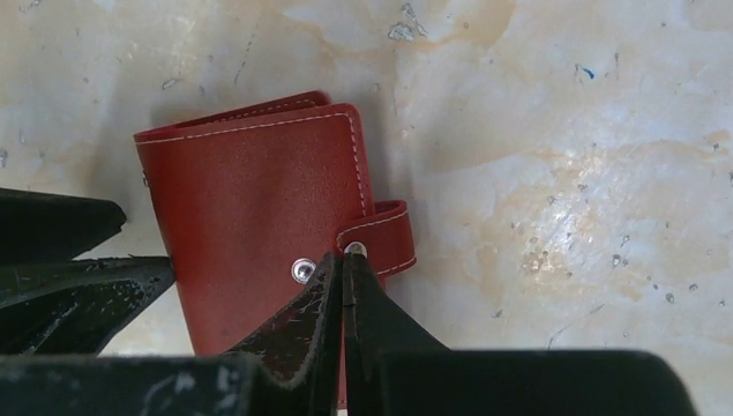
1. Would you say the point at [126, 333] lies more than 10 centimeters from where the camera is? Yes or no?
yes
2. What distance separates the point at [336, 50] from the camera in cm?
16.4 centimeters
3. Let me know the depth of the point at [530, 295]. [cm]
17.3 centimeters
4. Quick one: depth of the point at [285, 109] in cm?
16.5 centimeters
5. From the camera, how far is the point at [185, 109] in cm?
18.0 centimeters
